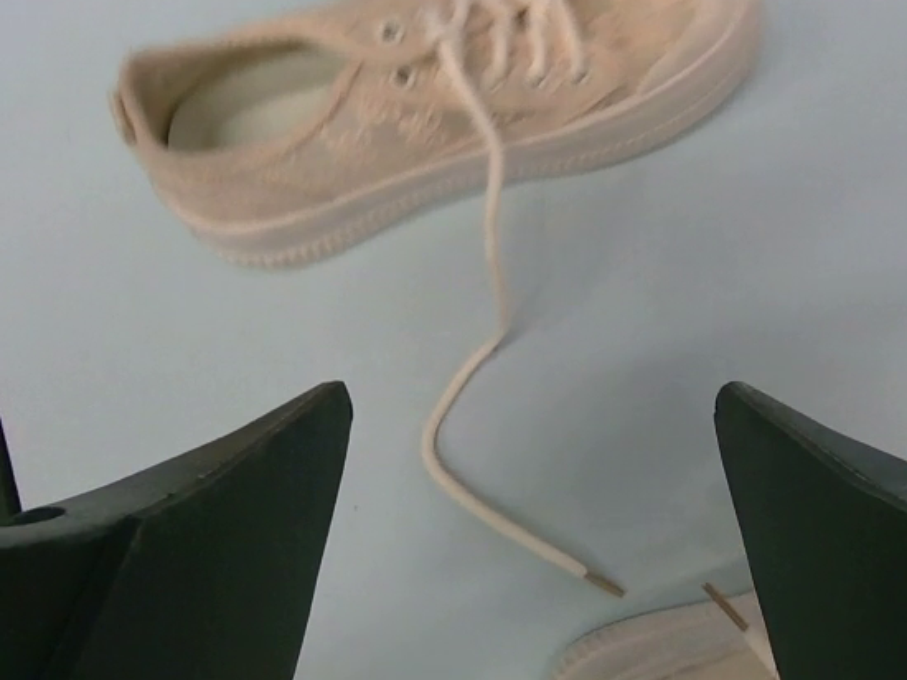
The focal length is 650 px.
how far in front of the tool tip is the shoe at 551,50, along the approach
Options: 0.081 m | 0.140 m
0.140 m
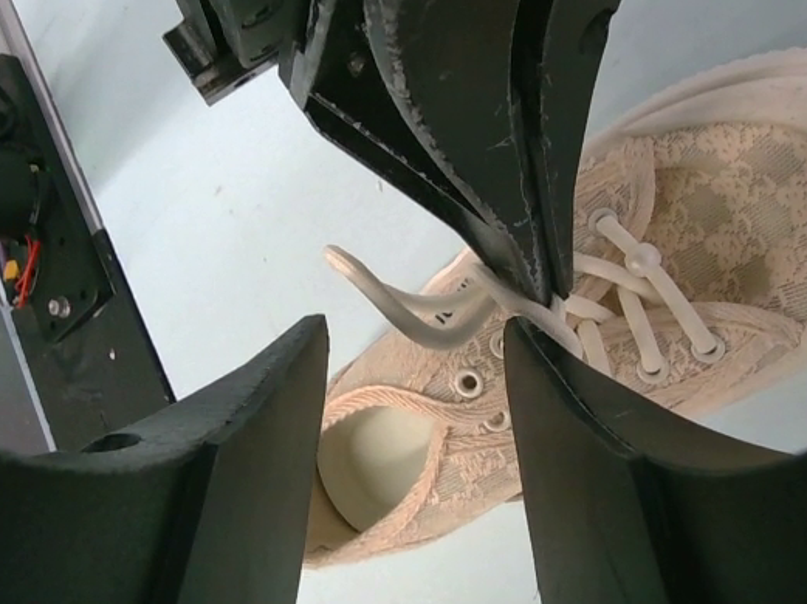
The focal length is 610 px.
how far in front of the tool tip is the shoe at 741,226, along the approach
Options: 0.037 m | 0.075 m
0.037 m
